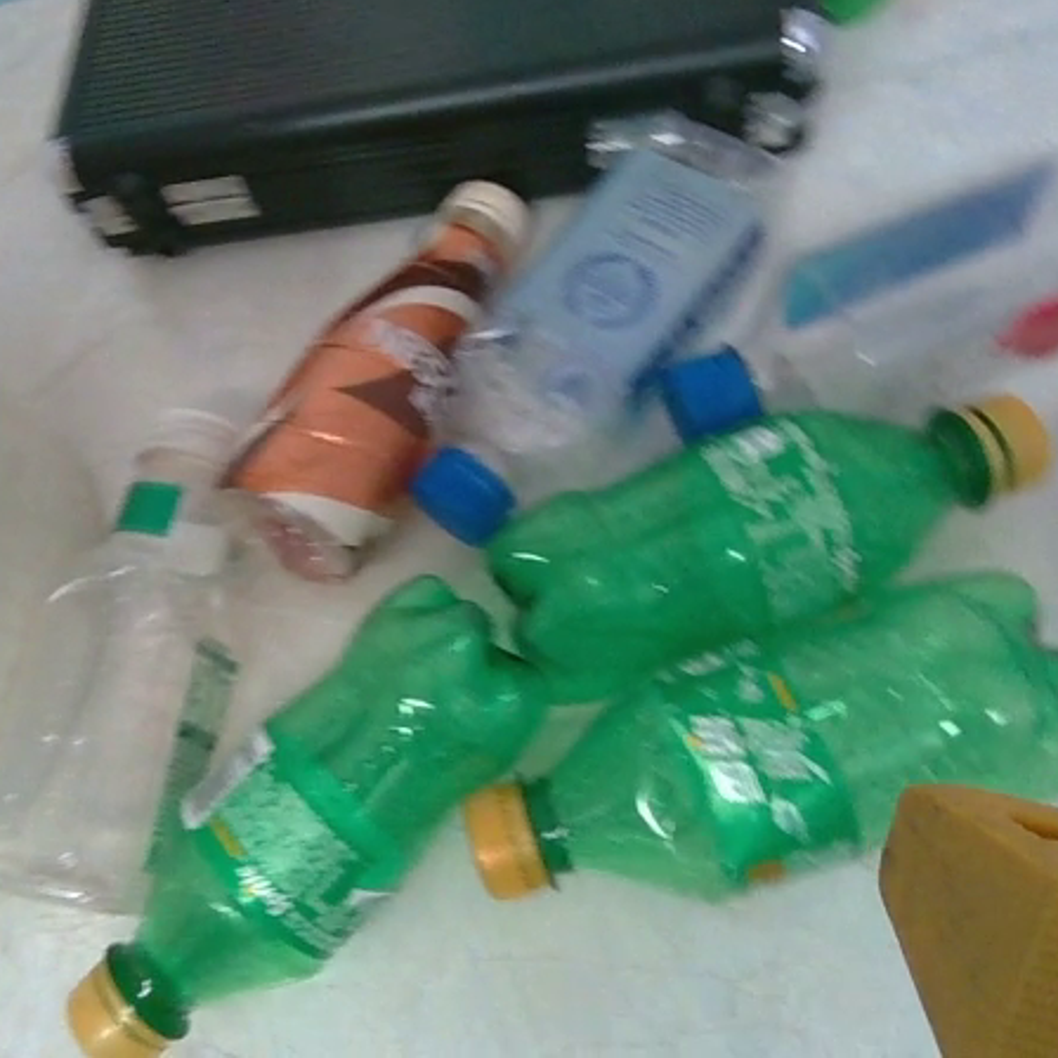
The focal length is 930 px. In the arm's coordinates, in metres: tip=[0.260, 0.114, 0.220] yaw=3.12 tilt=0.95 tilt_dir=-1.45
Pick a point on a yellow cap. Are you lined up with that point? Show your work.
Yellow cap: pixel (504, 846)
Where the gripper would land, going straight down: (562, 928)
Error right in the picture ~ -0.011 m
Error up in the picture ~ 0.018 m
Picture right, in the arm's axes = (cos(yaw), sin(yaw)) = (cos(3.12), sin(3.12)) = (-1.000, 0.022)
Picture up, in the arm's axes = (-sin(yaw), cos(yaw)) = (-0.022, -1.000)
Move = error right * picture right + error up * picture up = -0.011 * (-1.000, 0.022) + 0.018 * (-0.022, -1.000) = (0.011, -0.018) m
Target = tip + move = (0.260, 0.114) + (0.011, -0.018) = (0.271, 0.096) m
Distance to move = sqrt(0.011**2 + (-0.018)**2) = 0.021 m
Lined up (within 0.02 m)? 0.021 >= 0.02, so no
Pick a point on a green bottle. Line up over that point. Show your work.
Green bottle: pixel (792, 513)
Where the gripper would land, going straight down: (562, 928)
Error right in the picture ~ 0.073 m
Error up in the picture ~ 0.097 m
Picture right, in the arm's axes = (cos(yaw), sin(yaw)) = (cos(3.12), sin(3.12)) = (-1.000, 0.022)
Picture up, in the arm's axes = (-sin(yaw), cos(yaw)) = (-0.022, -1.000)
Move = error right * picture right + error up * picture up = 0.073 * (-1.000, 0.022) + 0.097 * (-0.022, -1.000) = (-0.075, -0.095) m
Target = tip + move = (0.260, 0.114) + (-0.075, -0.095) = (0.185, 0.019) m
Distance to move = sqrt((-0.075)**2 + (-0.095)**2) = 0.121 m
Lined up before moving (within 0.02 m)? 0.121 >= 0.02, so no
